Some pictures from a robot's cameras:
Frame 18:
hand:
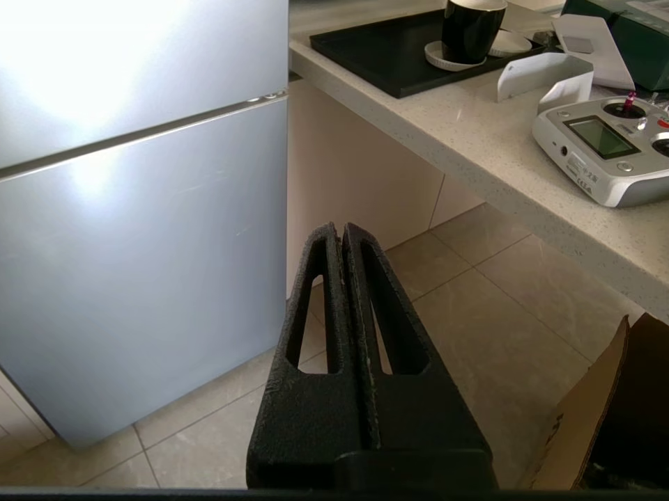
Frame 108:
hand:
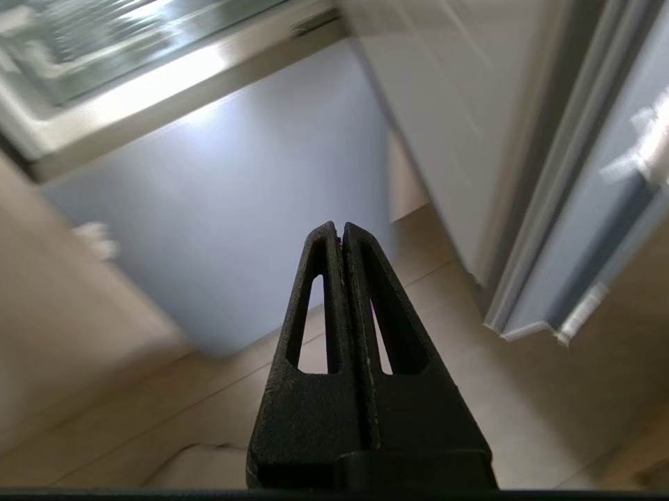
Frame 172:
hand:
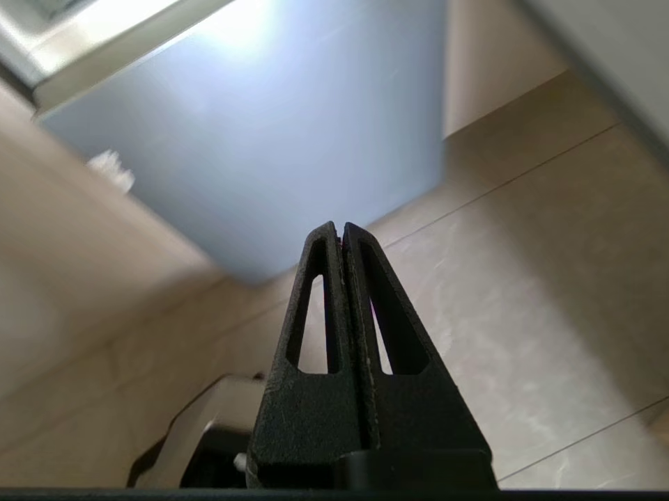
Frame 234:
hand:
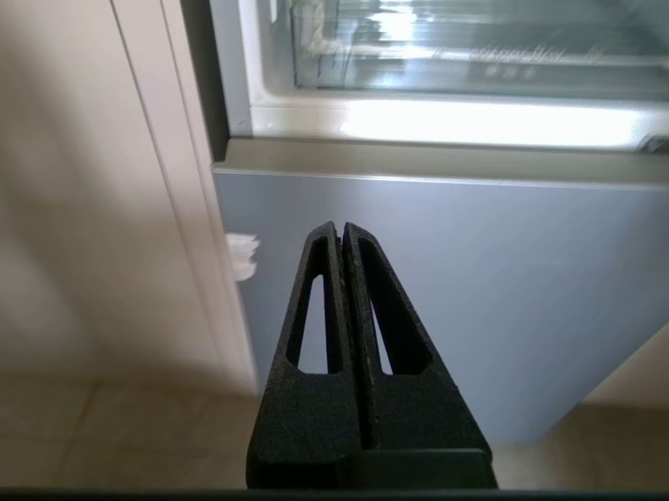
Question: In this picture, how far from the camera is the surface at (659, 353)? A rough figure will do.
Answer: ~94 centimeters

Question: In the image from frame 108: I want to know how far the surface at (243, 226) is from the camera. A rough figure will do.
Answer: ~92 centimeters

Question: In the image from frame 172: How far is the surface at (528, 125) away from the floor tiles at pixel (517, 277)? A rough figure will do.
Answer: ~45 centimeters

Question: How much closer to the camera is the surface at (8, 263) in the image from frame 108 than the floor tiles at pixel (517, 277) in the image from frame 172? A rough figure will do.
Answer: 38 centimeters

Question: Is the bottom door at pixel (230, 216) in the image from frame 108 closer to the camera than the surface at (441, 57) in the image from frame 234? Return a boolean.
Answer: False

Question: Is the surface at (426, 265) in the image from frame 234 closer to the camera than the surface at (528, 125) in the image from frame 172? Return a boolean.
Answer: True

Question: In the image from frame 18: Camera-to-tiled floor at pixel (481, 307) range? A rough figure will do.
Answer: ~153 centimeters

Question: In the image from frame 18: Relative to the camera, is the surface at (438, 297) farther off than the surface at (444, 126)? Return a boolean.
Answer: True

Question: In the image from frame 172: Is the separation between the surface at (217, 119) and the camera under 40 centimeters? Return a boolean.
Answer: False

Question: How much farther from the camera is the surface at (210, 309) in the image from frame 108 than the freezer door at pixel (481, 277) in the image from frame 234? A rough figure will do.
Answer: 46 centimeters

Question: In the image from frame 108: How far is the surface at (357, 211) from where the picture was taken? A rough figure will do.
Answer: ~109 centimeters

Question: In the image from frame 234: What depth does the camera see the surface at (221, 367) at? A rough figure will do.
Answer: ~104 centimeters

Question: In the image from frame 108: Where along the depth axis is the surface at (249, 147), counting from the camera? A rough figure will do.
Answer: ~78 centimeters

